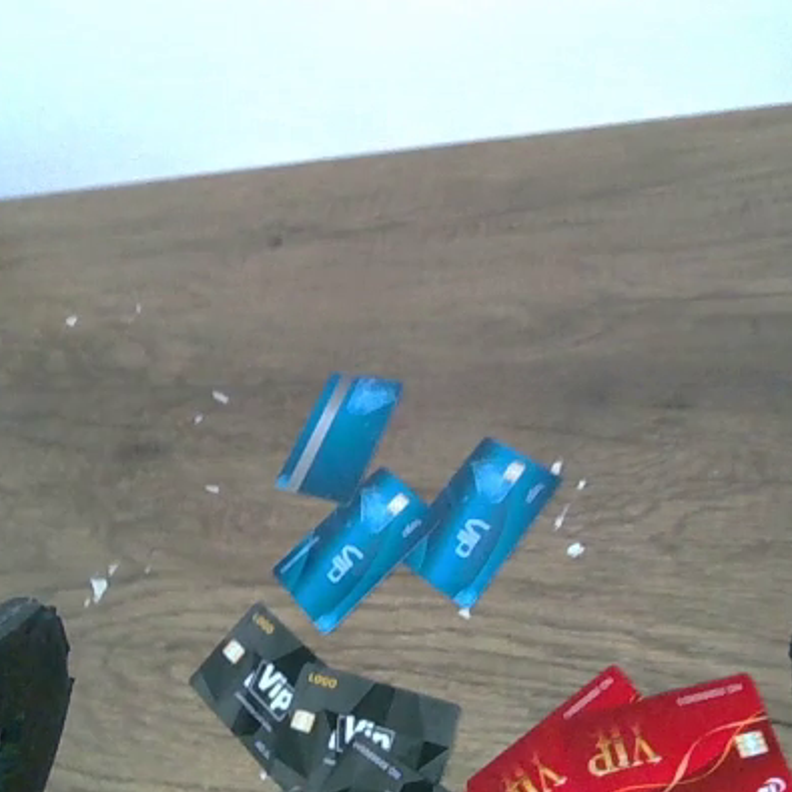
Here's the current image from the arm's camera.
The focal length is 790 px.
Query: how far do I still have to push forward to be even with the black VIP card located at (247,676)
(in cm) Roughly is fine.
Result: approximately 22 centimeters
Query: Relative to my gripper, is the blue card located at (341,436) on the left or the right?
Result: left
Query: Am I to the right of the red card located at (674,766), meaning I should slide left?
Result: no
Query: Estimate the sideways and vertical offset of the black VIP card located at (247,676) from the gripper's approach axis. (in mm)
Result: left by 91 millimeters / down by 244 millimeters
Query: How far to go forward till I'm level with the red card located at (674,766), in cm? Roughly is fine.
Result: approximately 15 centimeters
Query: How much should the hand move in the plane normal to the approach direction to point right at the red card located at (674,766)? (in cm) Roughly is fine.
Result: right by 10 centimeters / down by 21 centimeters
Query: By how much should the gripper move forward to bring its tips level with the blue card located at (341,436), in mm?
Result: approximately 341 millimeters
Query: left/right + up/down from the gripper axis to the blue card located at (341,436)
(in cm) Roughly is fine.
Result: left by 5 centimeters / down by 17 centimeters
